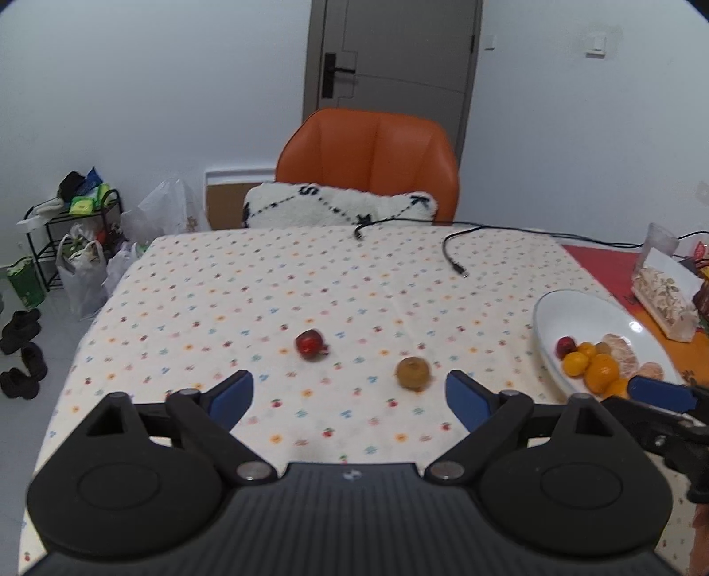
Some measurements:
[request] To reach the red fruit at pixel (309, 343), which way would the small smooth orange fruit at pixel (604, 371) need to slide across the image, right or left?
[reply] left
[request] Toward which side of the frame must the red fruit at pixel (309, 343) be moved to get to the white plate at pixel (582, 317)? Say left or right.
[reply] right
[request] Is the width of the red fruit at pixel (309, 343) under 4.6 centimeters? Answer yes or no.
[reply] yes
